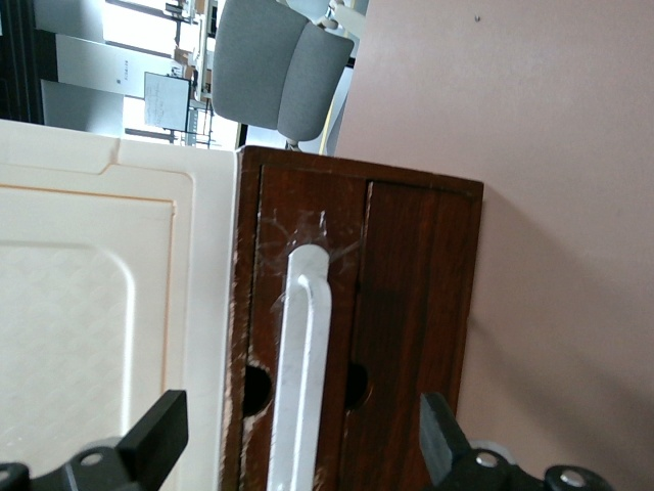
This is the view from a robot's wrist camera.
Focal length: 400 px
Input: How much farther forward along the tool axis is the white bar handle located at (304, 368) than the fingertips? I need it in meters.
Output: 0.099 m.
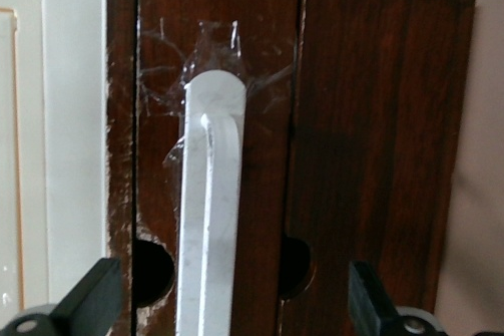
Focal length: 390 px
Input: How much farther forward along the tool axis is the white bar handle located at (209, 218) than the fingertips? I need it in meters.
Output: 0.011 m.
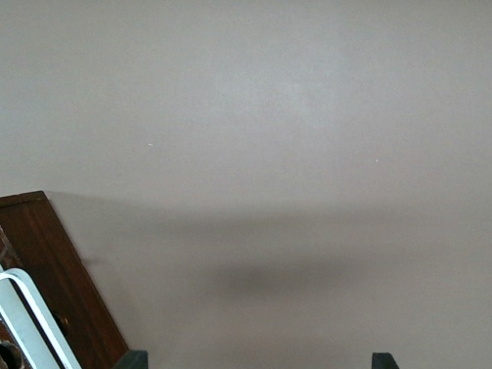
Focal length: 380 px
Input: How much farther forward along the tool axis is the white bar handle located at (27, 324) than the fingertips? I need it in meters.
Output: 0.255 m.
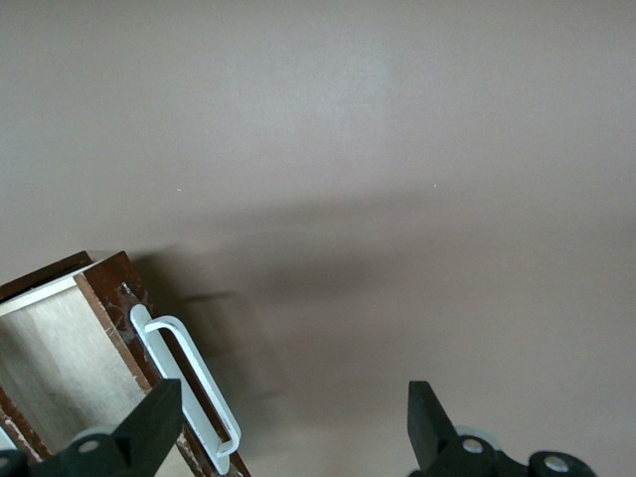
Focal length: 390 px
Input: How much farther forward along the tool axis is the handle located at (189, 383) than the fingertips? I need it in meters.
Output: 0.253 m.
